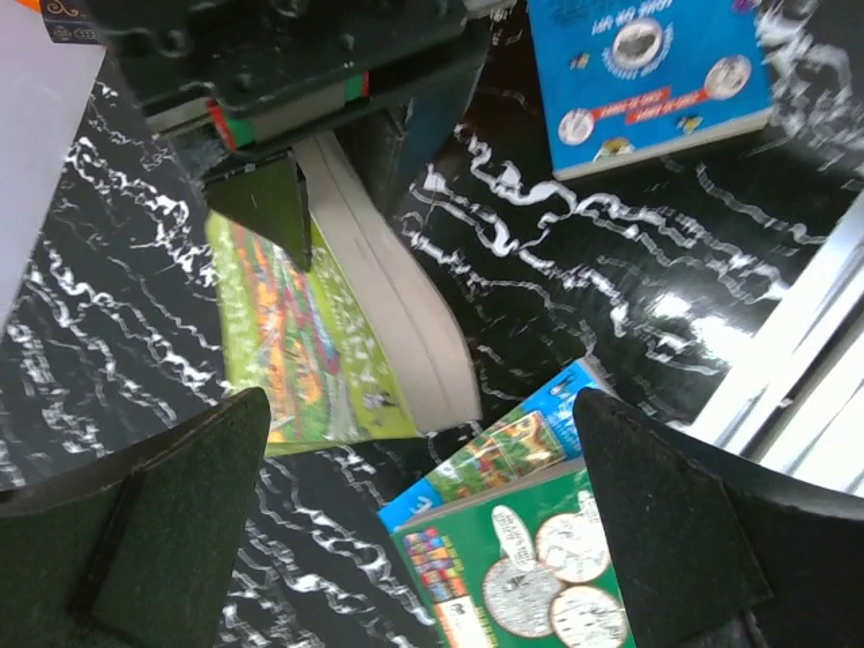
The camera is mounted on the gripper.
Lateral offset direction of the bright blue book located at column 535, row 438 relative to the TCP: left or right?
Right.

How far ahead of the fingertips, in the direction they point, is the bright blue book located at column 535, row 438?
Around 9.7 cm.

